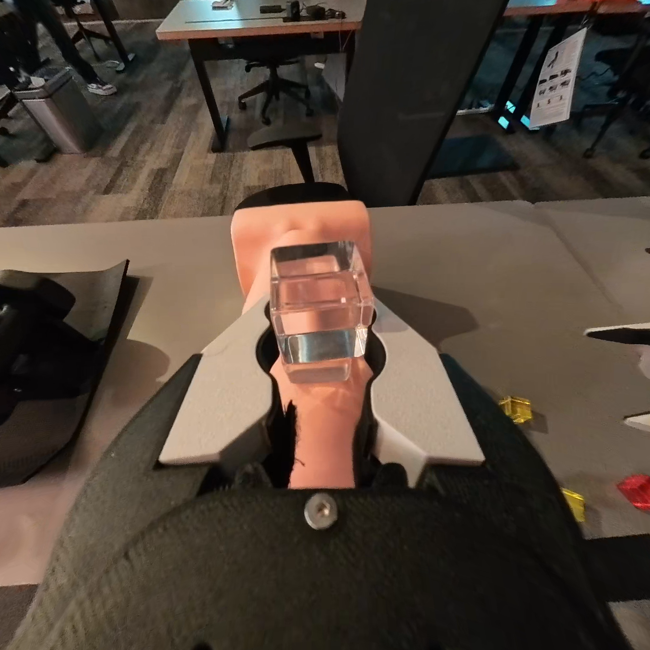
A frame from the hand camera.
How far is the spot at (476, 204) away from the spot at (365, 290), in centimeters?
62.2 centimeters or so.

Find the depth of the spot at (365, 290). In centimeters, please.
Roughly 10.5 centimeters from the viewpoint.

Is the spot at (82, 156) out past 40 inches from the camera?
Yes.

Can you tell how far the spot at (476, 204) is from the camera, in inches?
Close to 23.1 inches.

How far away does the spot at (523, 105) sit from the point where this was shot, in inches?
Somewhere near 86.1 inches.

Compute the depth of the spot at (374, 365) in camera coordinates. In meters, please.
Its depth is about 0.105 meters.

